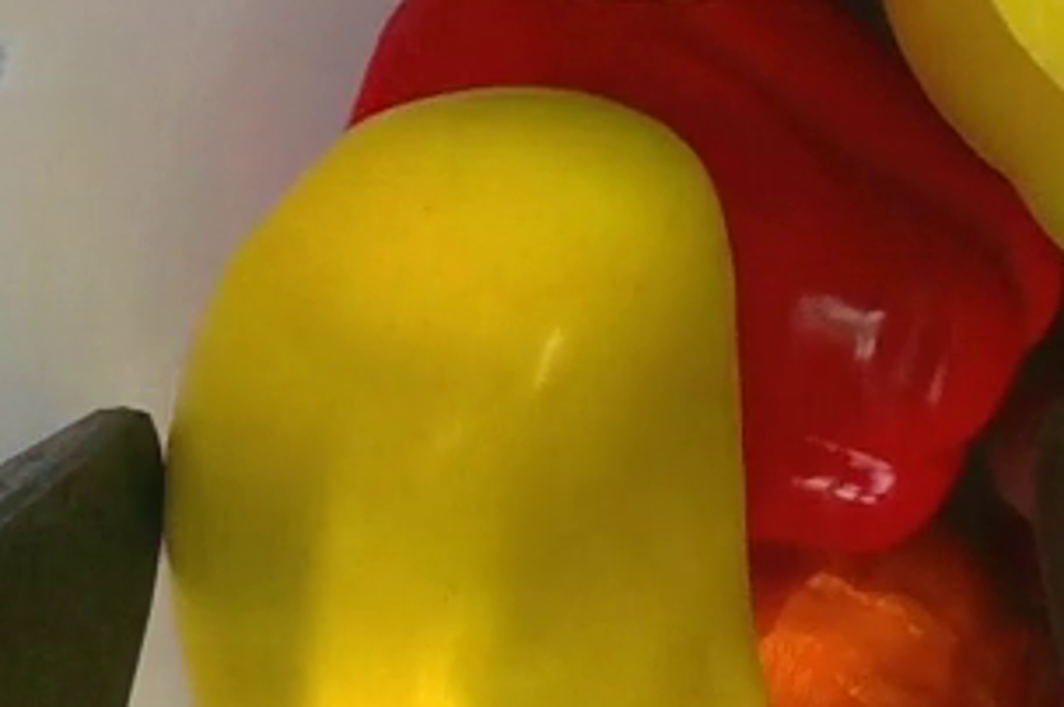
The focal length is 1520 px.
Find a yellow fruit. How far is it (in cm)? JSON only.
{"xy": [460, 568], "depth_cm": 12.6}
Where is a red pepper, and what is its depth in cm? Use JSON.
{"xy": [890, 250], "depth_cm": 17.0}
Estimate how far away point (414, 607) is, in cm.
12.6
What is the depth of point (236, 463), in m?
0.13
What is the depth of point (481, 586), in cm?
12.6
